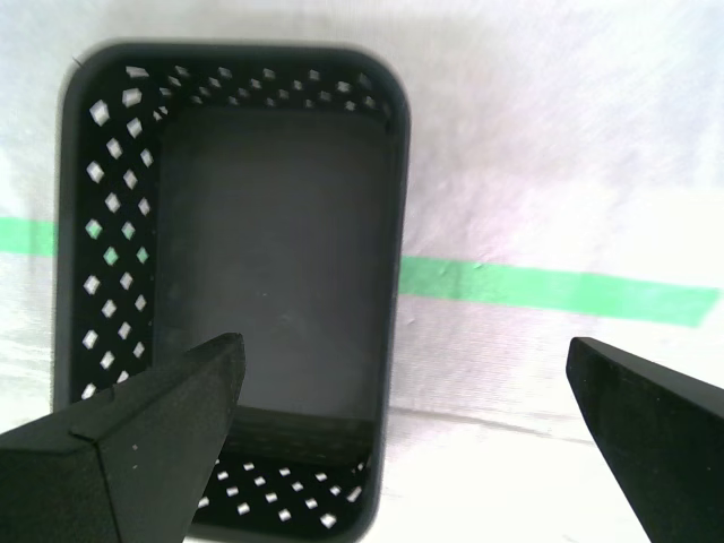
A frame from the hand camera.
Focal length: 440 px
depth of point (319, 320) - 22.0 centimetres
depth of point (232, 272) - 22.3 centimetres
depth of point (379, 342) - 21.8 centimetres
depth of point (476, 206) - 21.0 centimetres
